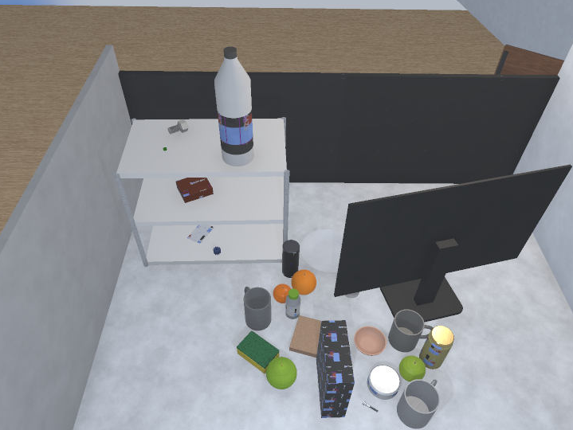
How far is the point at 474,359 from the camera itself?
51.24 inches

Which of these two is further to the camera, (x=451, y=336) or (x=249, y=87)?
(x=451, y=336)

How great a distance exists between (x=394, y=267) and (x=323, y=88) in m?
0.634

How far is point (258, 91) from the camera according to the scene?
152.3cm

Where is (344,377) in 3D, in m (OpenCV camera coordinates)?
(0.132, 0.368, 1.042)

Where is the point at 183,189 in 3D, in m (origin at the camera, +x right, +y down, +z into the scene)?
(-0.318, -0.080, 1.429)

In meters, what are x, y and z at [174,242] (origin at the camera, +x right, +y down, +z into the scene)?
(-0.379, 0.093, 1.563)

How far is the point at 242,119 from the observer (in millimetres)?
1161

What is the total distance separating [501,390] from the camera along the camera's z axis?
1.240 m

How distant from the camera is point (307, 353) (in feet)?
4.246

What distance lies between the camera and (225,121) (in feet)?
3.816

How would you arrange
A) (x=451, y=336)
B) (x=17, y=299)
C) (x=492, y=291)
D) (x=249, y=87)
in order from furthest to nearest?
(x=492, y=291), (x=451, y=336), (x=249, y=87), (x=17, y=299)

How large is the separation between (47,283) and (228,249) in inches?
24.53

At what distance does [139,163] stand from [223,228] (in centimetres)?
43.6

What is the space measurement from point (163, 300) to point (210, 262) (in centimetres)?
19.5

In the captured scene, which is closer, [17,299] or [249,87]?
[17,299]

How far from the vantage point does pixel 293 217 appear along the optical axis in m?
1.678

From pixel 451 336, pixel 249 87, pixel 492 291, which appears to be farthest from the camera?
pixel 492 291

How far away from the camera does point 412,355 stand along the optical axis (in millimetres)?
1307

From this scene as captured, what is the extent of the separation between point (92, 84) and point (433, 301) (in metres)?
1.175

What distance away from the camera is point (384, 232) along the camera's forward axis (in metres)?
1.150

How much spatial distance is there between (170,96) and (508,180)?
3.464 ft

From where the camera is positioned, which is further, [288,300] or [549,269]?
[549,269]
